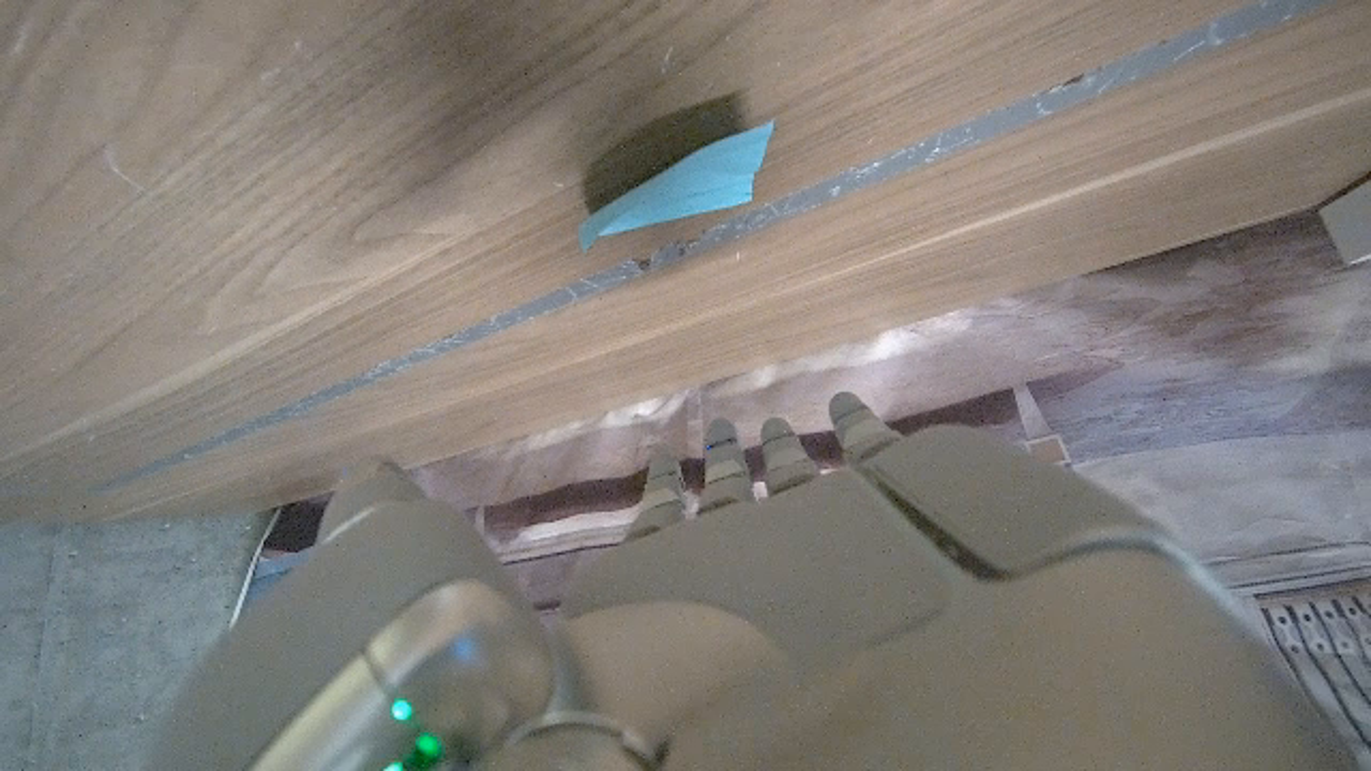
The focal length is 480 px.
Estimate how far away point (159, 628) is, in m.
0.69
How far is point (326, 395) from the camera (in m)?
0.37
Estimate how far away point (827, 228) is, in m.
0.27
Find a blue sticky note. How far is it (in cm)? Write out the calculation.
Location: (701, 185)
Edge pixels: (580, 226), (762, 160)
Size in the image = √((762 − 580)² + (226 − 160)²) = 194 px
Real size ≈ 8.4 cm
Distance = focal length × real size ÷ size in the image = 480 × 8.4 ÷ 194 = 20.8 cm
